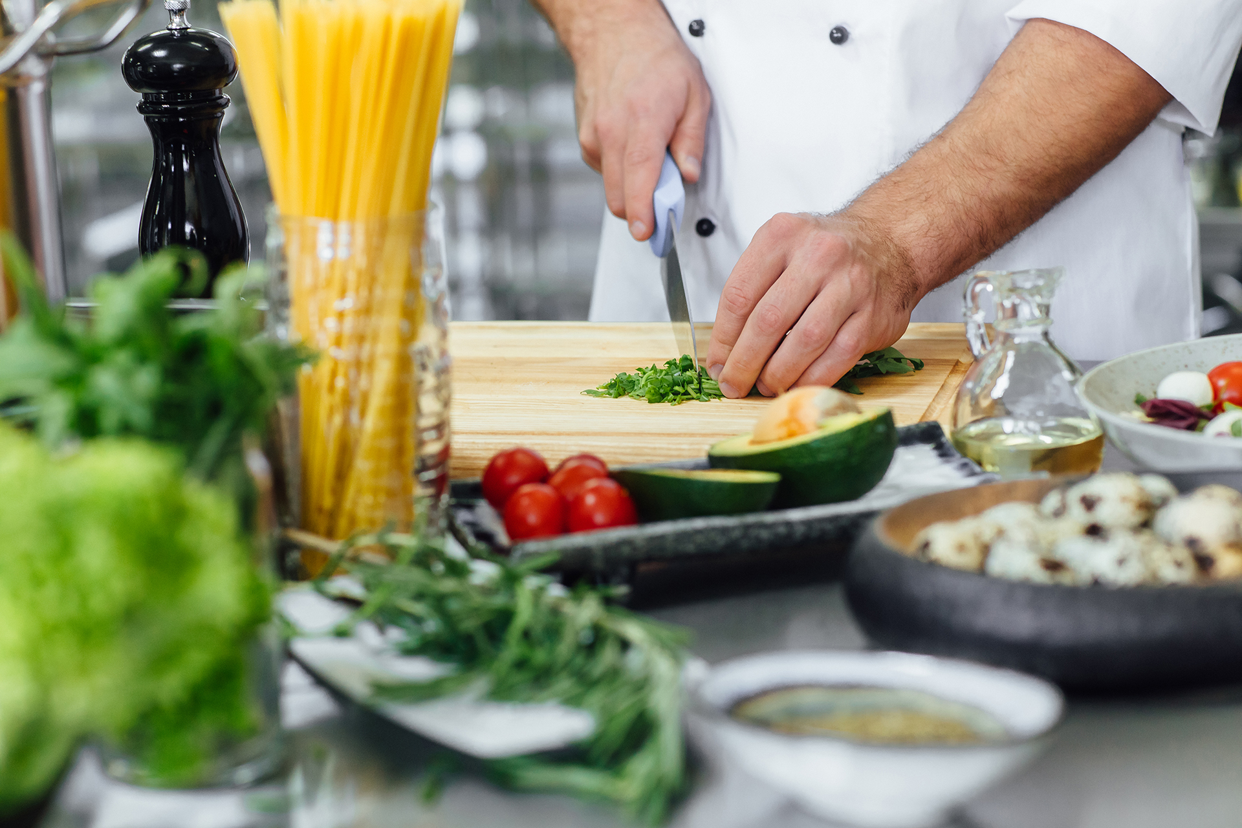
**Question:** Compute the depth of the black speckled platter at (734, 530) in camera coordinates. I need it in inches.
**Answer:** 35.7 inches from the camera.

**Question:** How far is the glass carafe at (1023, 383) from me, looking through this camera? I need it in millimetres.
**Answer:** I'd say 1078 millimetres.

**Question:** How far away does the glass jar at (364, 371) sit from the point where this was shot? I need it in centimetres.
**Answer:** Estimated at 88.7 centimetres.

